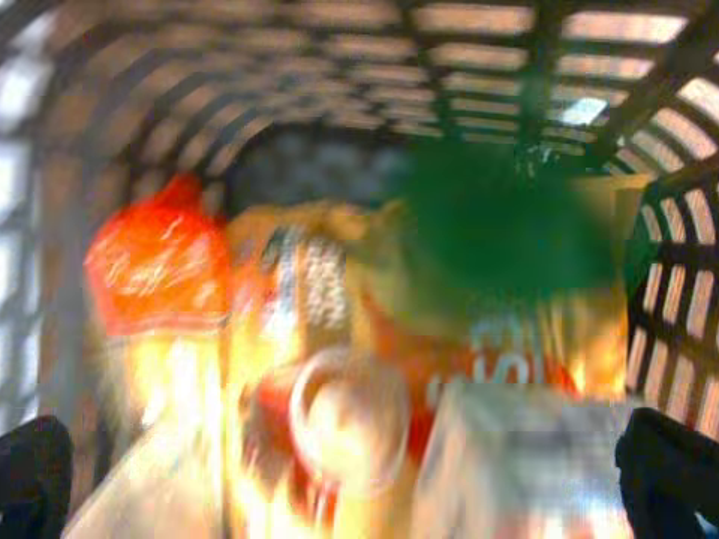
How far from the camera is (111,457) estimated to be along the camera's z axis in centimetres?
22.9

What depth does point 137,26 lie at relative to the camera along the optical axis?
6.08 inches

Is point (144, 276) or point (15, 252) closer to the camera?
point (15, 252)

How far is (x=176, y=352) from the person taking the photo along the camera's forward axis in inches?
8.78

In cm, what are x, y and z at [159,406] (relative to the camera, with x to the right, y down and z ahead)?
(-9.3, 6.4, 22.7)

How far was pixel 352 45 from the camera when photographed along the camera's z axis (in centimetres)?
14.4

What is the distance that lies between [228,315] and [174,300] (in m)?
0.024

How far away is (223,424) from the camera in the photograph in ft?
0.724

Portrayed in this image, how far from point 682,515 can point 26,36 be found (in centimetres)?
20.9

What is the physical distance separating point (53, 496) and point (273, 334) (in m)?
0.122

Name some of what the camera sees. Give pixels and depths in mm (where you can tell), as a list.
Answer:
- orange packet (153,262): 210 mm
- silvery packet (535,448)

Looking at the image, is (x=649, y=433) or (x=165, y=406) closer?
(x=649, y=433)

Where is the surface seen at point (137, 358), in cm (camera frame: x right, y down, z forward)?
(-10.0, 4.0, 22.0)

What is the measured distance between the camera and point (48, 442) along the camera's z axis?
8.8 centimetres

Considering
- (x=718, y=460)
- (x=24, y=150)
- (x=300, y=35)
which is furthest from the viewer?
(x=24, y=150)

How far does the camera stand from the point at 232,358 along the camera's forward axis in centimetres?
21.6

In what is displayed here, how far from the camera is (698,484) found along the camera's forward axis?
0.070 metres

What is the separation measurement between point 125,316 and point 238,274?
0.178 feet
